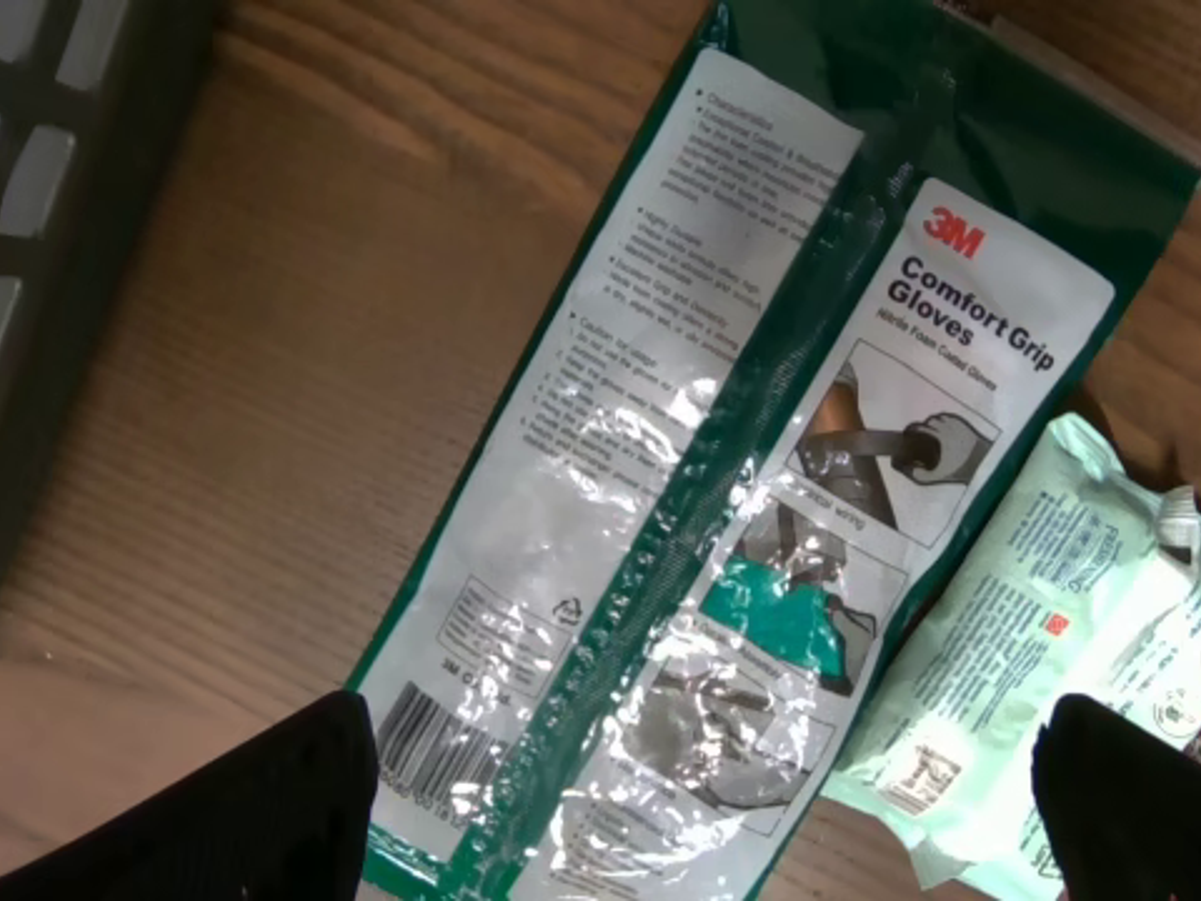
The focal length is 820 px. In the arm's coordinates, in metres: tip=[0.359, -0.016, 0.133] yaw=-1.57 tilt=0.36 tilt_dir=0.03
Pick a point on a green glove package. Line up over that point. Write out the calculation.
Green glove package: at (879, 234)
Where the gripper would land: (700, 529)
Offset right in the image ≈ 0.045 m
Offset up in the image ≈ 0.079 m
Image right, in the arm's axes = (cos(yaw), sin(yaw)) = (cos(-1.57), sin(-1.57)) = (0.001, -1.000)
Image up, in the arm's axes = (-sin(yaw), cos(yaw)) = (1.000, 0.001)
Move = offset right * image right + offset up * image up = 0.045 * (0.001, -1.000) + 0.079 * (1.000, 0.001) = (0.079, -0.045) m
New position = tip + move = (0.359, -0.016) + (0.079, -0.045) = (0.438, -0.061) m
Length of the move = sqrt(0.079^2 + (-0.045)^2) = 0.091 m
Already lined up (within 0.02 m)? 0.091 >= 0.02, so no
